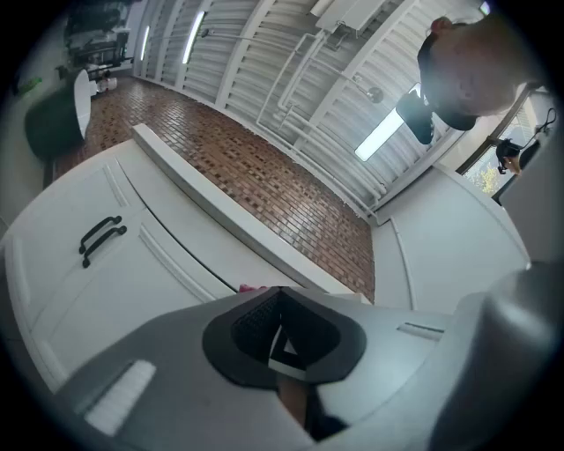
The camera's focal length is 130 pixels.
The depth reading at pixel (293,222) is 3.7 feet.
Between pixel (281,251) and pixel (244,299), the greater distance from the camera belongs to pixel (281,251).
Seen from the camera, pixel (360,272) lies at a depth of 4.0 feet.
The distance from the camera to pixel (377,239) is 5.4 feet.
